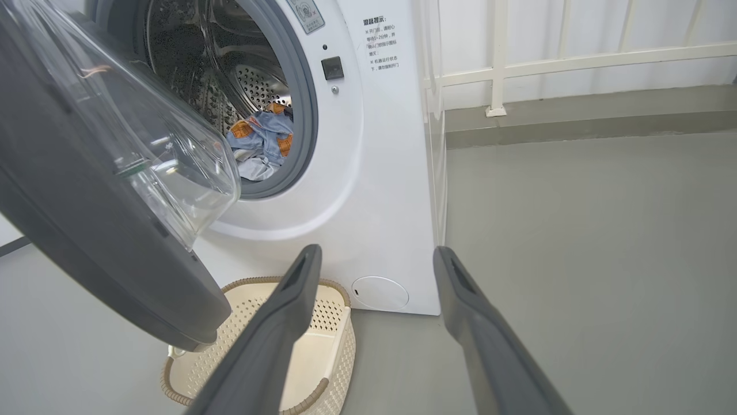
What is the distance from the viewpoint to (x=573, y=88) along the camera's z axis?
1.00 meters

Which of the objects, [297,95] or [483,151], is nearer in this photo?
[297,95]

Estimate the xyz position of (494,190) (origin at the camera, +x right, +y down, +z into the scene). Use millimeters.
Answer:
(365, -48, 793)

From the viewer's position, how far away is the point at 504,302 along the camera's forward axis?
0.52 metres

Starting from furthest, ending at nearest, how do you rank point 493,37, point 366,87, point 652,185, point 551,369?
1. point 493,37
2. point 652,185
3. point 551,369
4. point 366,87

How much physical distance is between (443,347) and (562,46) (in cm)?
97.5

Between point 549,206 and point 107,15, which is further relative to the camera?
point 549,206

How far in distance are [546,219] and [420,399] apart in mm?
498

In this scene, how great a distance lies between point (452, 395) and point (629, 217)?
1.849ft

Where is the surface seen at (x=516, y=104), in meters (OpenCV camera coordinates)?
(0.578, -0.398, 1.063)

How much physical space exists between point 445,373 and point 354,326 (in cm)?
18.6

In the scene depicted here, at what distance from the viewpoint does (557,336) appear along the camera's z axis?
44.7 cm

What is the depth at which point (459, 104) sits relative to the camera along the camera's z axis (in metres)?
1.06

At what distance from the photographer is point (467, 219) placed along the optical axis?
722 millimetres

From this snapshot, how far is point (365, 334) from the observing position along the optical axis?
53.3 cm

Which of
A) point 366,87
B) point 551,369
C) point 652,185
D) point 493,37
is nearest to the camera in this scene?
point 366,87

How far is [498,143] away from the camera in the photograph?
0.97m

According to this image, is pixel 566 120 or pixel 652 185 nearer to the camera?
pixel 652 185

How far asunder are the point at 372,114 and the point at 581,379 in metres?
0.47

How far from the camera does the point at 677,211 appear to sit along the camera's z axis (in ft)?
1.91

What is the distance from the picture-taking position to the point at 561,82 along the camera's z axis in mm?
991

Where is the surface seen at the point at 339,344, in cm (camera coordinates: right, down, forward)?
(-3.8, 18.8, 38.0)

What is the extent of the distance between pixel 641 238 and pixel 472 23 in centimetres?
76.6
